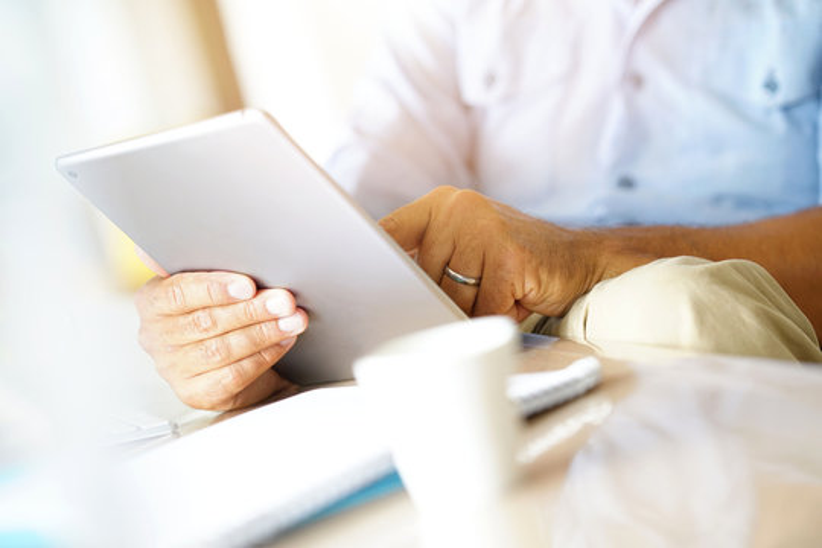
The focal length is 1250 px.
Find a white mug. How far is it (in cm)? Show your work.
Pixel: (448, 411)
Edge pixels: (439, 328), (458, 510)
Size in pixels = √((458 - 439)² + (510 - 328)²) = 183 px
True size ≈ 8.0 cm
Distance from the camera = focal length × true size / size in pixels = 1250 × 8.0 / 183 = 54.6 cm
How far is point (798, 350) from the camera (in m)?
0.736
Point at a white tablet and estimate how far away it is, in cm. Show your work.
Pixel: (264, 232)
Edge pixels: (66, 156), (465, 317)
Size in pixels = √((465 - 66)² + (317 - 156)²) = 430 px
True size ≈ 26.0 cm
Distance from the camera = focal length × true size / size in pixels = 1250 × 26.0 / 430 = 75.6 cm
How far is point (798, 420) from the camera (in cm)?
57.3
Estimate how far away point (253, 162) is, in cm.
70.6
